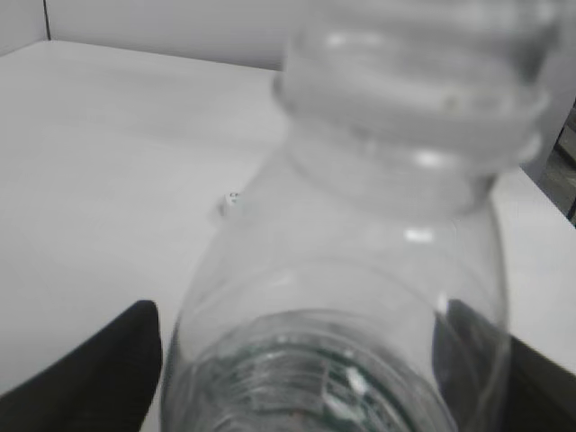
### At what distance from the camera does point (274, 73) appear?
about 62.1 centimeters

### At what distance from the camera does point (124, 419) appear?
about 9.1 centimeters

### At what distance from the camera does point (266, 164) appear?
about 37.7 centimeters

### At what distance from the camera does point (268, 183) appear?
about 34.1 centimeters

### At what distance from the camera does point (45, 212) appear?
about 28.2 centimeters

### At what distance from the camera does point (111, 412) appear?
about 8.5 centimeters

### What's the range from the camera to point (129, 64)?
about 56.1 centimeters

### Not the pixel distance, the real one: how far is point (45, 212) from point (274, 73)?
about 41.0 centimeters

